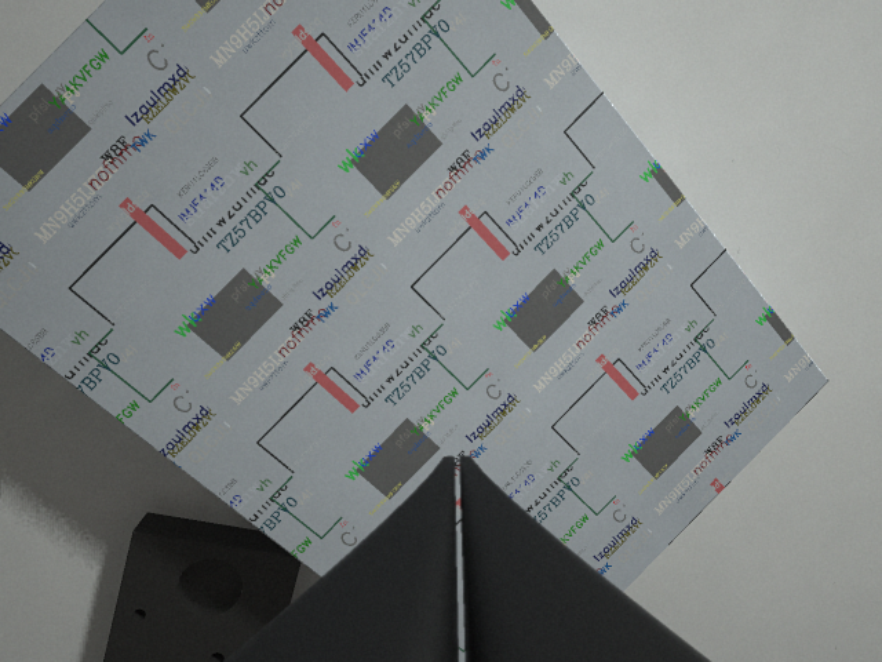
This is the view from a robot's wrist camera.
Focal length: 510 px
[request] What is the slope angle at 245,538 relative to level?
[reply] About 90 degrees.
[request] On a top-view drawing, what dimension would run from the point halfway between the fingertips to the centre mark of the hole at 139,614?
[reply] About 13.2 centimetres.
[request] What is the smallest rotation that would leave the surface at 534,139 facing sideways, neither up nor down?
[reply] About 90 degrees.
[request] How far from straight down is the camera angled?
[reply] About 13 degrees.
